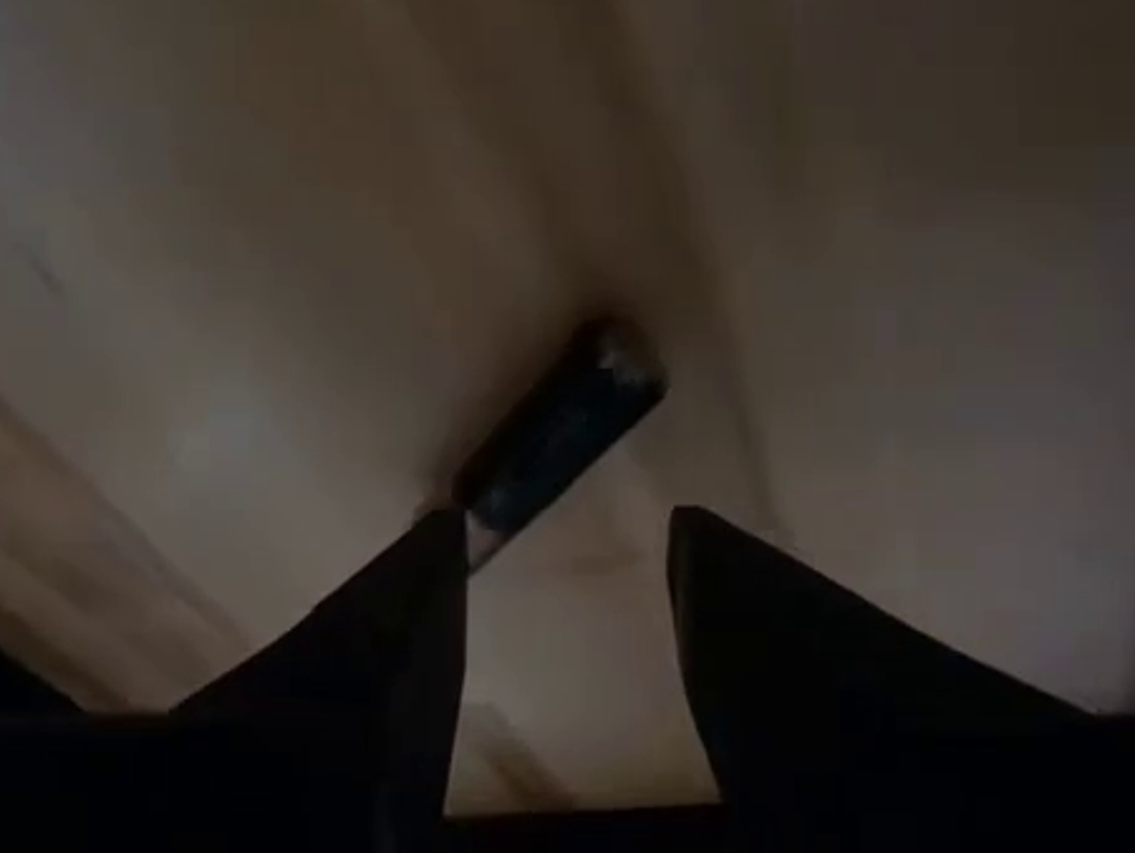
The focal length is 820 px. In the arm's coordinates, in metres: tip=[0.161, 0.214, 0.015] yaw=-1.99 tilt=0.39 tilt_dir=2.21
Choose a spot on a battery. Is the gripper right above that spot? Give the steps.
Battery: pixel (556, 437)
Where the gripper would land: (582, 493)
Offset right in the image: about -0.003 m
Offset up in the image: about 0.012 m
Image right, in the arm's axes = (cos(yaw), sin(yaw)) = (cos(-1.99), sin(-1.99)) = (-0.407, -0.913)
Image up, in the arm's axes = (-sin(yaw), cos(yaw)) = (0.913, -0.407)
Move = offset right * image right + offset up * image up = -0.003 * (-0.407, -0.913) + 0.012 * (0.913, -0.407) = (0.012, -0.002) m
Target = tip + move = (0.161, 0.214) + (0.012, -0.002) = (0.173, 0.212) m
Length of the move = sqrt(0.012^2 + (-0.002)^2) = 0.012 m
Lined up (within 0.02 m)? 0.012 < 0.02, so yes
